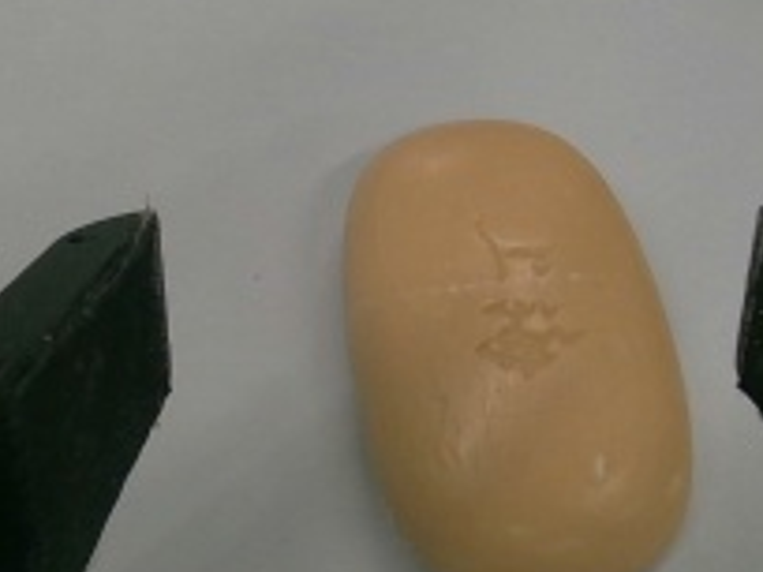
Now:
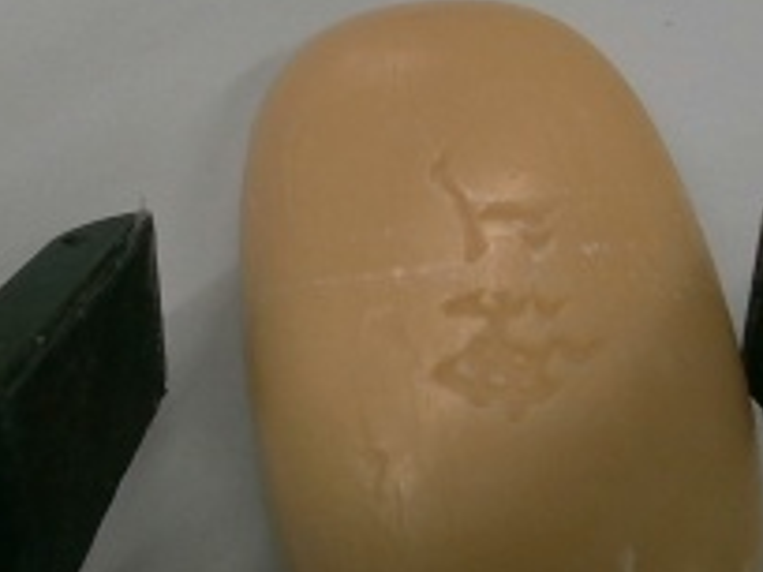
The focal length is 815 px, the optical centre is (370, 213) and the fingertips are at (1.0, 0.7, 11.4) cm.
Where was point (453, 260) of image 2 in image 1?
[488, 281]
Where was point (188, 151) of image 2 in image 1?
[295, 223]
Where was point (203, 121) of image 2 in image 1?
[305, 203]
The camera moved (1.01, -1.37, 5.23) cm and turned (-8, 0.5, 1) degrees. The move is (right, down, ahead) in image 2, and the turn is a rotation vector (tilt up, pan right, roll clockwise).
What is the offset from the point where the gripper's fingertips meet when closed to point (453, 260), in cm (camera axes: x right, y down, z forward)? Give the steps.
Same point in image 1: (488, 281)
Lens distortion: small
Corrected for the turn = (488, 281) rotated by (8, -0.5, -1) degrees = (481, 165)
Parallax in y = 165 - 260 = -95 px
Pixels from centre = 165 - 213 = -48 px
Depth = (focal length × move down - pixels from centre × move ahead) / parallax = (815 × (-1.37) - (-48) × 5.23) / (-95) = (-1116.55 - (-251.04)) / (-95) = -865.51 / (-95) = 9.1 cm
Right of the camera = (x - centre x) × depth / focal length = (453 - 370) × 9.1 / 815 = 0.9 cm
Down from the camera = (y - centre y) × depth / focal length = (260 - 213) × 9.1 / 815 = 0.5 cm
From the fingertips = (right, down, depth) - fingertips = (0.9, 0.5, 9.1) - (1.0, 0.7, 11.4) = (-0.1, -0.2, -2.3) cm
Is that point where the fingertips would close? yes
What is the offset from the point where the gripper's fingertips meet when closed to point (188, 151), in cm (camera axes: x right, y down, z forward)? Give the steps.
Same point in image 1: (295, 223)
Lens distortion: small
Corrected for the turn = (295, 223) rotated by (8, -0.5, -1) degrees = (286, 110)
Parallax in x = 286 - 188 = 98 px
Pixels from centre = 286 - 370 = -84 px
Depth = (focal length × move right - pixels from centre × move ahead) / parallax = (815 × 1.01 - (-84) × 5.23) / 98 = (823.15 - (-439.32)) / 98 = 1262.47 / 98 = 12.9 cm
Right of the camera = (x - centre x) × depth / focal length = (188 - 370) × 12.9 / 815 = -2.9 cm
Down from the camera = (y - centre y) × depth / focal length = (151 - 213) × 12.9 / 815 = -1.0 cm
From the fingertips = (right, down, depth) - fingertips = (-2.9, -1.0, 12.9) - (1.0, 0.7, 11.4) = (-3.9, -1.7, 1.5) cm
Is that point where the fingertips would close? no
